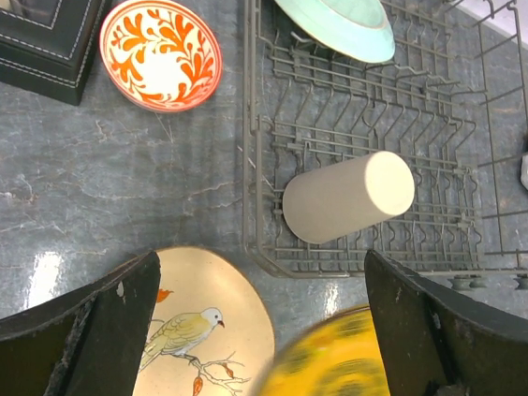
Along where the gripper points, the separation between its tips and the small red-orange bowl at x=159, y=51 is 301 mm.
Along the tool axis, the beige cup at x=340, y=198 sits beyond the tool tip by 152 mm.
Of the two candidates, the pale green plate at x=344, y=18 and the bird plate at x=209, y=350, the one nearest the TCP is the bird plate.
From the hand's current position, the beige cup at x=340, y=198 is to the right.
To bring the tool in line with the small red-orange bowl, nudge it left.
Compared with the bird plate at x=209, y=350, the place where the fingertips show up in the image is higher.
